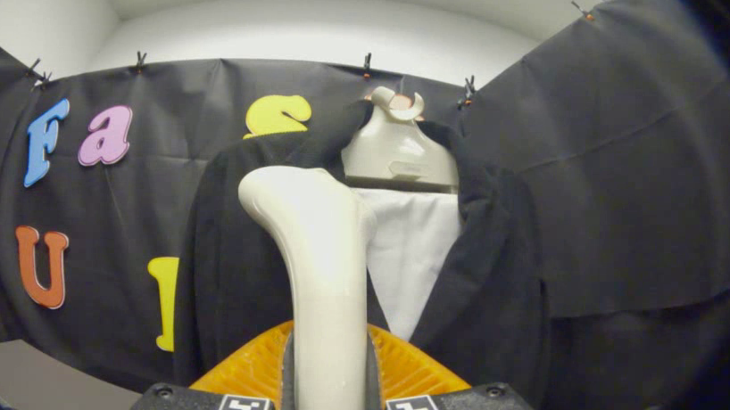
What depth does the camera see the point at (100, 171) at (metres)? 0.531
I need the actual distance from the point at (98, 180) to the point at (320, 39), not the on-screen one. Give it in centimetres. 104.9
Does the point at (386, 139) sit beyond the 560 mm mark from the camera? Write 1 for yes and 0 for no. 0
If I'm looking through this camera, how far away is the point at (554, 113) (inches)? 20.9
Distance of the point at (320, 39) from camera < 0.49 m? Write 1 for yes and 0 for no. 0
